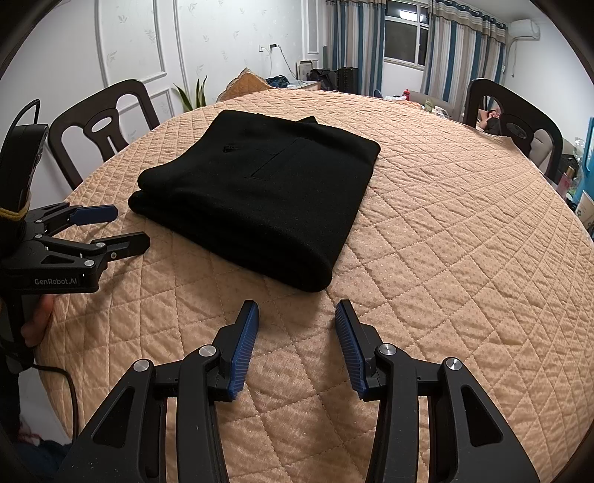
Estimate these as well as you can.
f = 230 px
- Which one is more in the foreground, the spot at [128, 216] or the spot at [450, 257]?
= spot at [450, 257]
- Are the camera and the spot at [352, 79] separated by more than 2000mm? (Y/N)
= Y
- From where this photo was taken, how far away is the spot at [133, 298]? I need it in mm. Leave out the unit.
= 116
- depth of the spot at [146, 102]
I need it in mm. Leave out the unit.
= 537
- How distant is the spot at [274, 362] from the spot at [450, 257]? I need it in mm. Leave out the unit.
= 130
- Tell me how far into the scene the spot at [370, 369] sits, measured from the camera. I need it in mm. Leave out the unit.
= 68
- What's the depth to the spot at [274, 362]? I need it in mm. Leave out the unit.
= 95
